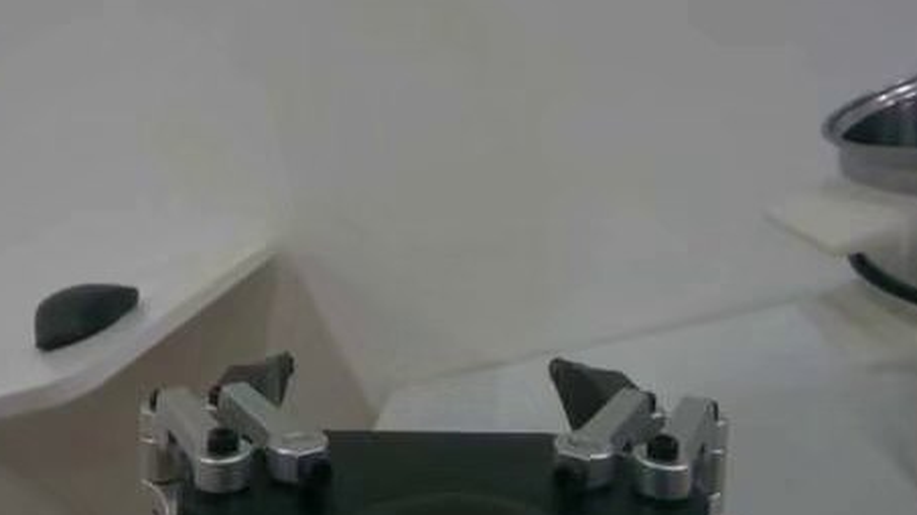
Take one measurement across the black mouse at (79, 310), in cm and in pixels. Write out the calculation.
Real size ≈ 8.5 cm
Endpoints: (35, 331), (131, 288)
Size in the image = √((131 − 35)² + (331 − 288)²) = 105 px
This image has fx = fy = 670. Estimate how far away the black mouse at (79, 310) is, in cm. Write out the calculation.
Depth = focal length × real size / size in the image = 670 × 8.5 / 105 = 54.2 cm
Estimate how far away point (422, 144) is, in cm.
69.8
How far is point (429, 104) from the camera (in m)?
0.69
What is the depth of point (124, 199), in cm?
77.7
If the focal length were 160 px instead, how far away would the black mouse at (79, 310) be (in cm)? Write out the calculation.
Depth = focal length × real size / size in the image = 160 × 8.5 / 105 = 13.0 cm
